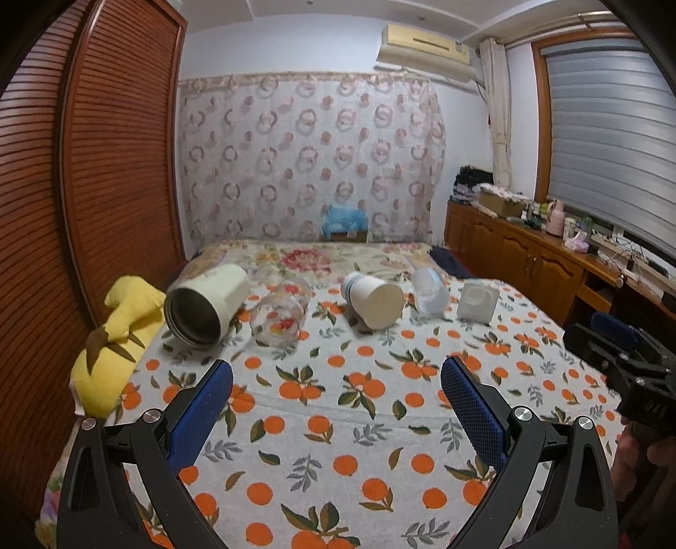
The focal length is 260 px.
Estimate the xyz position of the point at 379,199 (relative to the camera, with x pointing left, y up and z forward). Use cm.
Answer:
(-36.4, 76.5, 216.5)

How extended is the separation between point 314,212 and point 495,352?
6.700 feet

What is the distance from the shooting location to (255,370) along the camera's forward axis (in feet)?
0.936

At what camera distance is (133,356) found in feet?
1.364

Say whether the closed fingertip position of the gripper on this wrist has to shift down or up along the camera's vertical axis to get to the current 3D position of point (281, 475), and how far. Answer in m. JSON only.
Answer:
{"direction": "down", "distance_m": 0.123}

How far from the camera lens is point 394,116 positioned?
1.838m

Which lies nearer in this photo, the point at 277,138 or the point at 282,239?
the point at 277,138

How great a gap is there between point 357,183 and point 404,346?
2017 millimetres

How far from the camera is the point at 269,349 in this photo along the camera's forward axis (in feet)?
1.053

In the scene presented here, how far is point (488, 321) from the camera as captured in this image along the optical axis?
37.4cm

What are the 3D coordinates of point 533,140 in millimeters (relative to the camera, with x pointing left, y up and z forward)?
(-1583, 1186, 1394)

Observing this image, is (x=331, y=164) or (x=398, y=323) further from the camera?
(x=331, y=164)

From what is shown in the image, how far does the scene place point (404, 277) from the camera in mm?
1102

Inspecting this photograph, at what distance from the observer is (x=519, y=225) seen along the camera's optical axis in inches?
56.34

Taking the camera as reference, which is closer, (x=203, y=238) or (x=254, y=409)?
(x=254, y=409)

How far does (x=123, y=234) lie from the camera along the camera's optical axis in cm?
71.2

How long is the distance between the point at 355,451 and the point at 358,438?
0.014 m

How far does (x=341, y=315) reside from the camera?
1.307 feet

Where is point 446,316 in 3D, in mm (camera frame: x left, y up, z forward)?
(-177, -48, 398)

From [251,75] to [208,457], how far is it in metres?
2.433

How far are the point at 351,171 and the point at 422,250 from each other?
0.996 m

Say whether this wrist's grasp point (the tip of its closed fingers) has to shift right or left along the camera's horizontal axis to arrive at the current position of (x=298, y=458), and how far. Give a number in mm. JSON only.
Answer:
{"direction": "left", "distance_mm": 34}

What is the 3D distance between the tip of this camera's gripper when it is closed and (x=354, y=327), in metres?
0.241

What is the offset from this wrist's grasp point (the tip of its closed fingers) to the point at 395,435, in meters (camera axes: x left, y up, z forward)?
(-0.054, -0.105, 0.081)

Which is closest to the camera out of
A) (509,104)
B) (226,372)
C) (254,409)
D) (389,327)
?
(226,372)

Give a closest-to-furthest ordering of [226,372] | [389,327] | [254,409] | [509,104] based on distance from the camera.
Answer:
1. [226,372]
2. [254,409]
3. [389,327]
4. [509,104]

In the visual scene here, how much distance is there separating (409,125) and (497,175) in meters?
0.878
